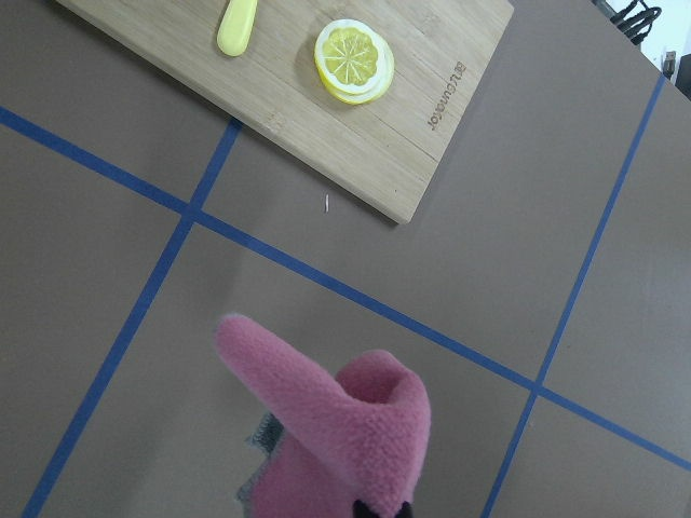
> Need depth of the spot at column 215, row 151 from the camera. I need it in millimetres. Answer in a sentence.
The estimated depth of the spot at column 215, row 151 from the camera is 390 millimetres.
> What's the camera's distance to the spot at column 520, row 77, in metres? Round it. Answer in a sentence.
The distance from the camera to the spot at column 520, row 77 is 0.51 metres.
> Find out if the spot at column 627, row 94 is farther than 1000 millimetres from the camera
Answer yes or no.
No
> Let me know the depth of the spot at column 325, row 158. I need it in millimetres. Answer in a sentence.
The spot at column 325, row 158 is at a depth of 411 millimetres.
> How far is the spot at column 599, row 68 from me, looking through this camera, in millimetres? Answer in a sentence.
In camera coordinates, the spot at column 599, row 68 has a depth of 548 millimetres.
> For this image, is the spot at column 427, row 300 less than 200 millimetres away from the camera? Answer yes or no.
No
